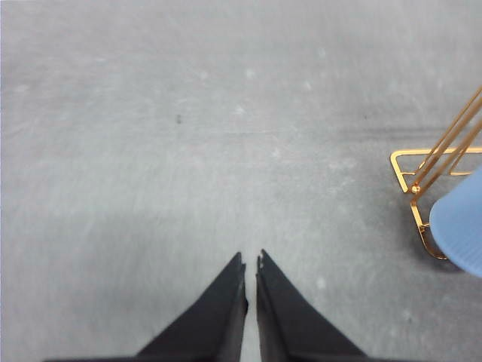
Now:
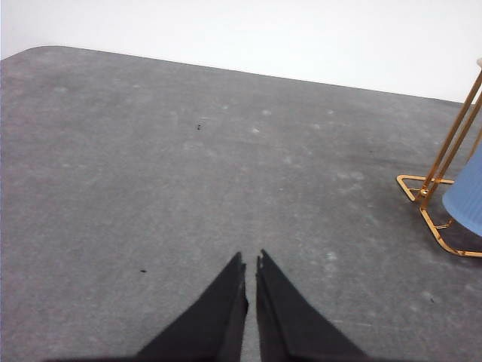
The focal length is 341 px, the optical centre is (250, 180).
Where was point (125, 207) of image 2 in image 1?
[125, 261]
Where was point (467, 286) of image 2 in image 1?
[444, 297]
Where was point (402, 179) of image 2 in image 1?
[396, 158]
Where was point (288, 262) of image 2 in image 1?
hidden
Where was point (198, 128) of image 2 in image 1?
[178, 121]
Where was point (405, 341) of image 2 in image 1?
out of view
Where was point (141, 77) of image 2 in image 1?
[103, 40]
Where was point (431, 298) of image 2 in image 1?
[409, 318]
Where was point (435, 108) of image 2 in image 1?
[446, 17]
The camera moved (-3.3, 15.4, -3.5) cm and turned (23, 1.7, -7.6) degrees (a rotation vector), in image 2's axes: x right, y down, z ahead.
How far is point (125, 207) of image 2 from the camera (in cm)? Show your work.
Match in image 1: (125, 261)
Lens distortion: small
With the camera's turn undone = (125, 261) rotated by (-23, -1.7, 7.6) degrees = (65, 409)
Parallax in y = 409 - 207 = 202 px
Pixels from centre = 409 - 180 = 229 px
Depth = (focal length × move down - pixels from centre × move ahead) / parallax = (341 × 15.4 - 229 × (-3.5)) / 202 = (5251.4 - (-801.5)) / 202 = 6052.9 / 202 = 30.0 cm
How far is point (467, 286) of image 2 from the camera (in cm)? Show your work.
Match in image 1: (444, 297)
Lens distortion: small
With the camera's turn undone = (444, 297) rotated by (-23, -1.7, 7.6) degrees = (452, 517)
Parallax in y = 517 - 286 = 231 px
Pixels from centre = 517 - 180 = 337 px
Depth = (focal length × move down - pixels from centre × move ahead) / parallax = (341 × 15.4 - 337 × (-3.5)) / 231 = (5251.4 - (-1179.5)) / 231 = 6430.9 / 231 = 27.8 cm
